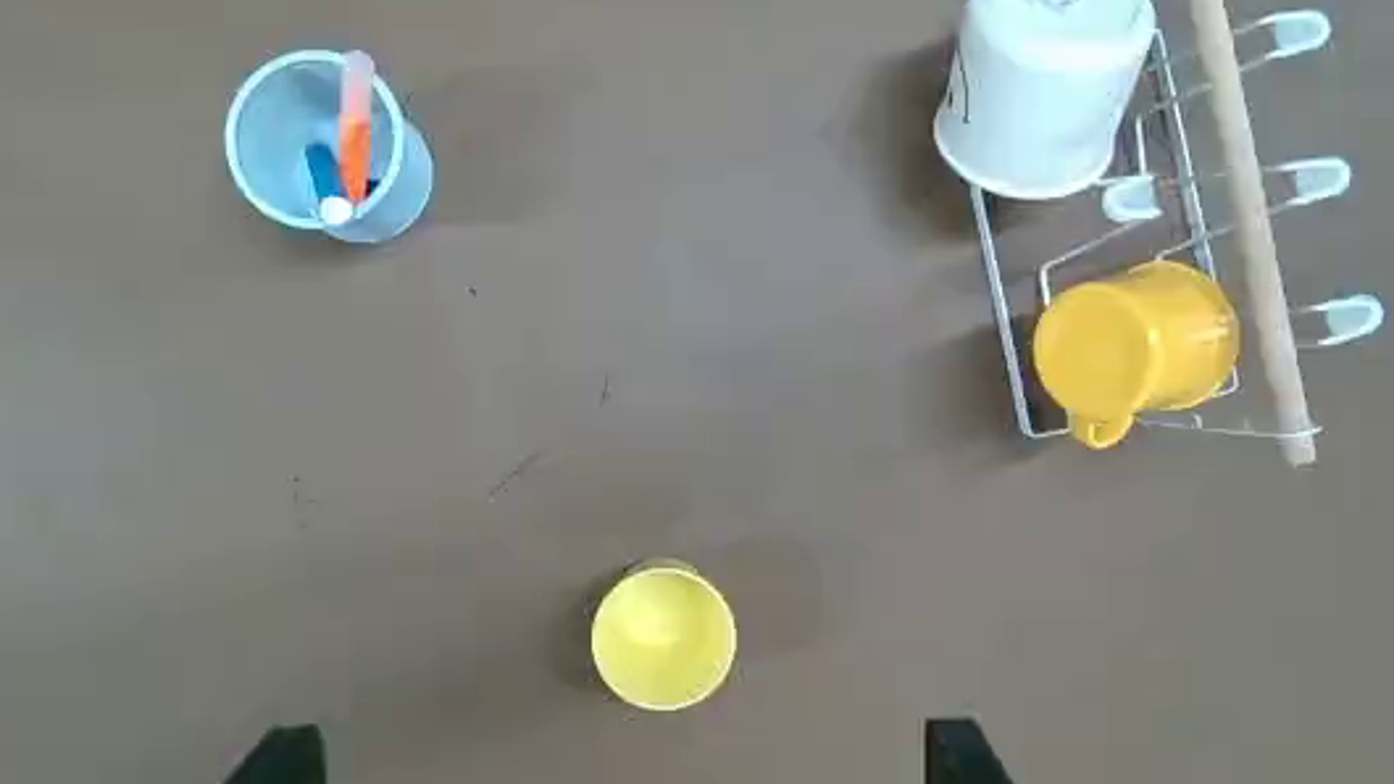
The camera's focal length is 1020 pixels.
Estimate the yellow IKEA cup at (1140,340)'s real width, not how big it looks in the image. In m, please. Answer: 0.095 meters.
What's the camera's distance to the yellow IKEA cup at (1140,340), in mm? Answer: 458 millimeters.
